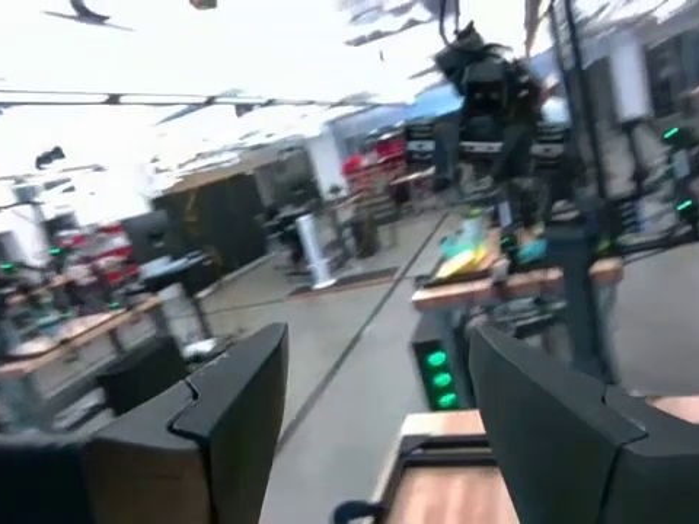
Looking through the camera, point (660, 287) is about 3.32 m away.
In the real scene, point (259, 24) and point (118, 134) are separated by 1.91 m, point to point.
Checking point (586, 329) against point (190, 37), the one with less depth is point (586, 329).
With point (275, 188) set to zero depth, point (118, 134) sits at -1.06 m.
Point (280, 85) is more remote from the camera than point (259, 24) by 0.95 m.
